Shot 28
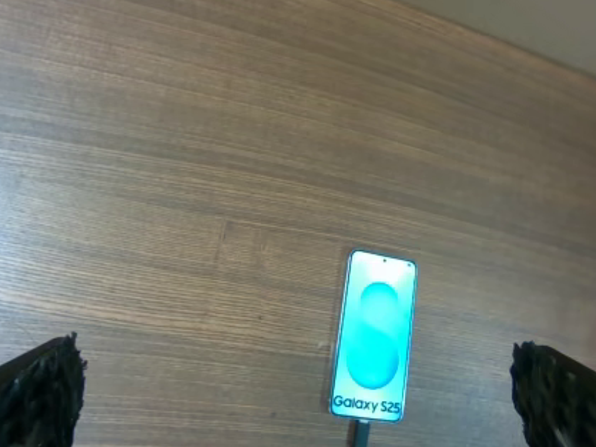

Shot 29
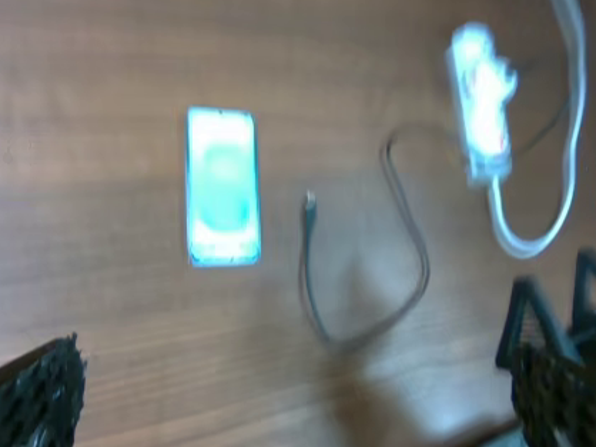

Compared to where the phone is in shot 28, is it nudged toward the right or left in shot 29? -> Left
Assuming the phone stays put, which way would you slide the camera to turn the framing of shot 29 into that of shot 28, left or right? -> Left
